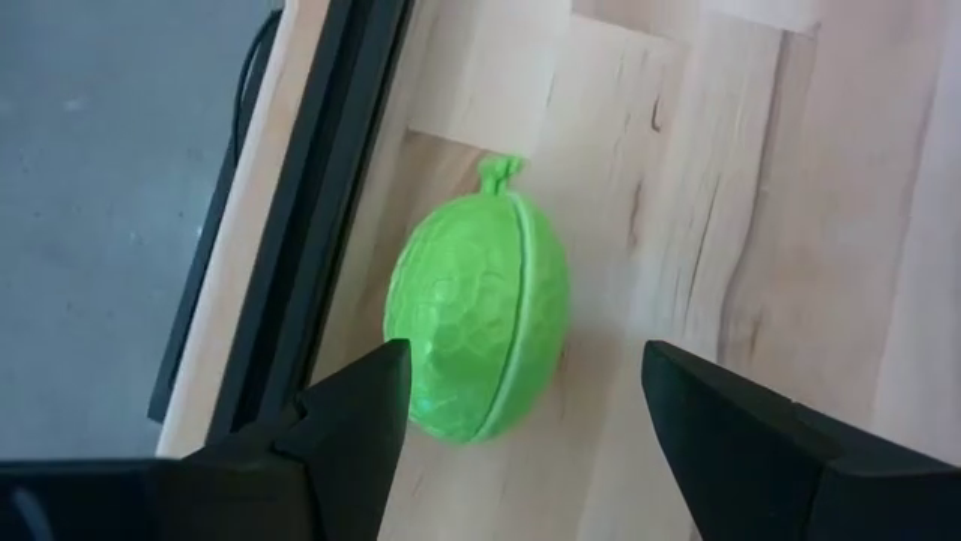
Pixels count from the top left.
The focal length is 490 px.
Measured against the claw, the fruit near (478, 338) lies left.
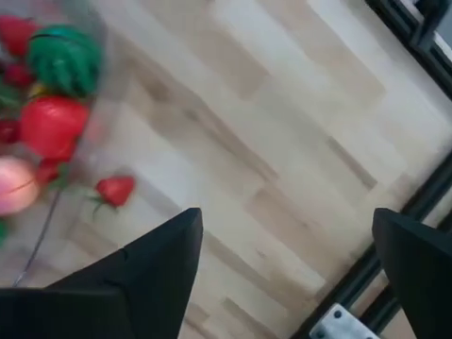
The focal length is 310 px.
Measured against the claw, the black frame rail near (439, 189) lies right.
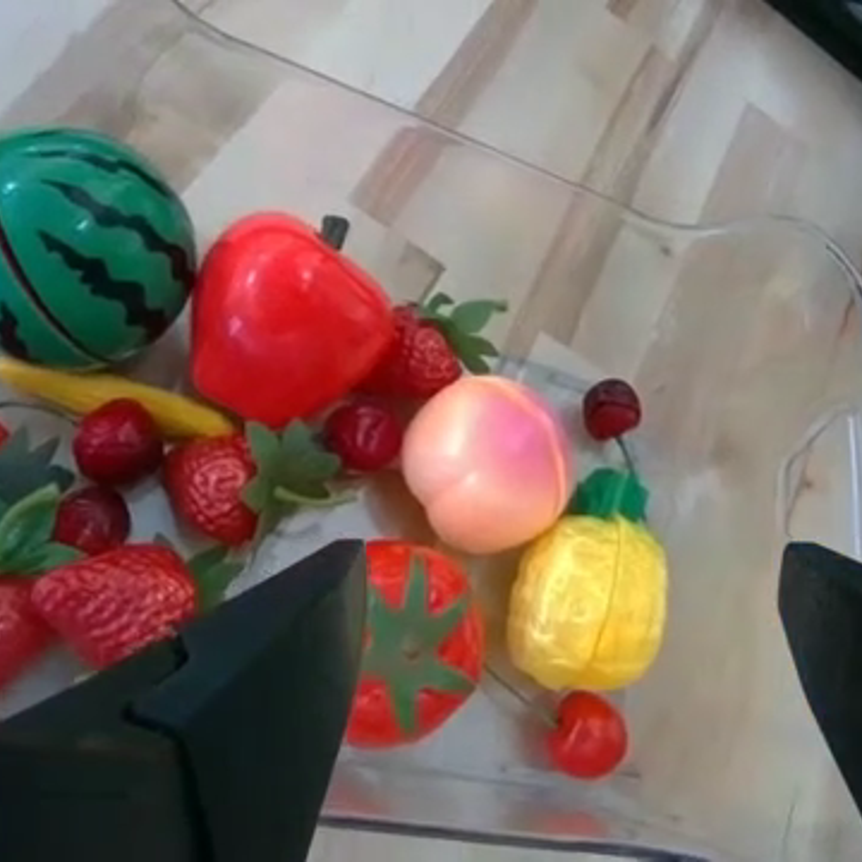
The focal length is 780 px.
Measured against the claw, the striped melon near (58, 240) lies left.
